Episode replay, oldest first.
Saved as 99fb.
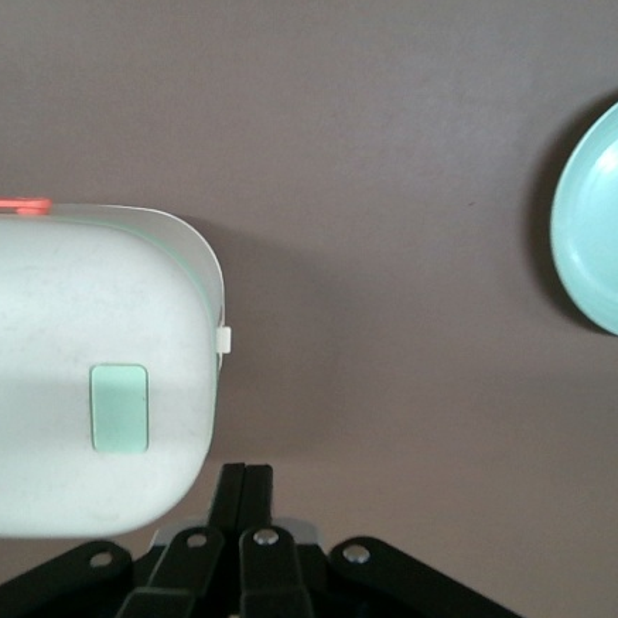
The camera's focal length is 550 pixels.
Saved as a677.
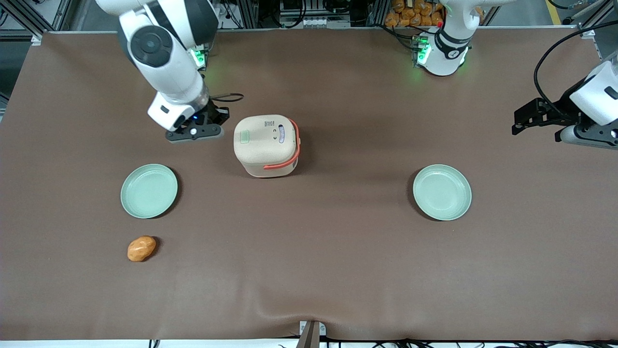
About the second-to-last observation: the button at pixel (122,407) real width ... 2.5 cm.
